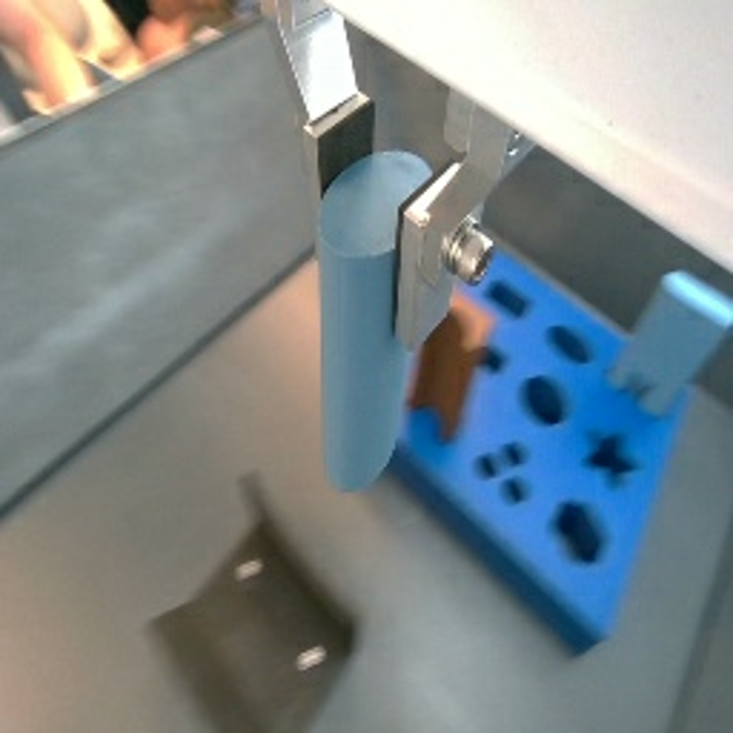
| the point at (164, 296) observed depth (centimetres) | 48 |
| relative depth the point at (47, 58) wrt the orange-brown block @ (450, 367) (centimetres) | 41 |
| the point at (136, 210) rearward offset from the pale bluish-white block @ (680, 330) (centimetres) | 10 |
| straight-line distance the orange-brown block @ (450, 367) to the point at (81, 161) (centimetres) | 39 |
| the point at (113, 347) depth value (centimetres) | 45 |
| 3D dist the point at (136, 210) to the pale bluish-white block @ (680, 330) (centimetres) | 52 |
